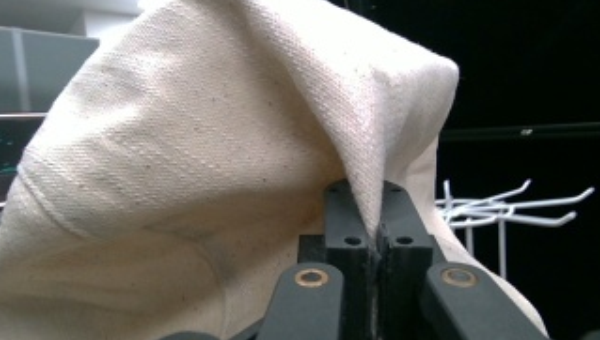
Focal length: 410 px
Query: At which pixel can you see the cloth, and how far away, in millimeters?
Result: (x=204, y=153), 105 millimetres
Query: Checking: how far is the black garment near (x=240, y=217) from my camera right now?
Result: No black garment visible.
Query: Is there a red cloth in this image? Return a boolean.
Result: False
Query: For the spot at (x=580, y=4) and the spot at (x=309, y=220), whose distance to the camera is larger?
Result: The spot at (x=580, y=4).
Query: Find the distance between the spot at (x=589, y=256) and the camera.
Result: 1045 millimetres.
